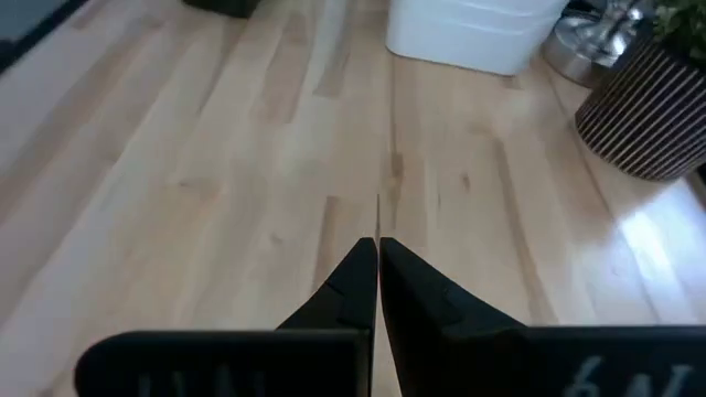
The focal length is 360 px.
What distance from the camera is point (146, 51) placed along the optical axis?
1.262ft

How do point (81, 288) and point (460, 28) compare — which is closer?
point (81, 288)

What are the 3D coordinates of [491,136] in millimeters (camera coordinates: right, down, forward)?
(149, -66, 383)

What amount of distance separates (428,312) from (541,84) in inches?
19.21

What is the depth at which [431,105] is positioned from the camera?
400 mm

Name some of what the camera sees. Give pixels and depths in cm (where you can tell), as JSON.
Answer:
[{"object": "white basket", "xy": [469, 31], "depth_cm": 40.9}, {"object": "black basket", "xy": [226, 6]}, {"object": "bare bench", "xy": [199, 165], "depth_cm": 30.4}, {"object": "ribbed striped plant pot", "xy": [651, 105], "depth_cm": 33.0}]

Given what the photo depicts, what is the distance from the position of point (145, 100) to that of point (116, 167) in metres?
0.083

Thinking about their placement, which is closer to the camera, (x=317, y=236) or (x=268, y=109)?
(x=317, y=236)

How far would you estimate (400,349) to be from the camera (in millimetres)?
81

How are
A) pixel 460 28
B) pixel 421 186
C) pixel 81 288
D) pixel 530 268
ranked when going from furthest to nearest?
pixel 460 28
pixel 421 186
pixel 530 268
pixel 81 288

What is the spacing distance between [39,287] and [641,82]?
50.9cm

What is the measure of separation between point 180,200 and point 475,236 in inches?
9.47

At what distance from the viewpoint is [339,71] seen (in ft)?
1.356

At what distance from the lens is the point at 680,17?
290 mm

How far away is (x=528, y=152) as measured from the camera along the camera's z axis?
1.232 ft

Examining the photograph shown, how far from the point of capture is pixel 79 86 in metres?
0.340

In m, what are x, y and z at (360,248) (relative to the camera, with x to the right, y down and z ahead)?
(0.002, 0.014, 0.098)

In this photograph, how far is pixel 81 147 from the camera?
29.8 cm
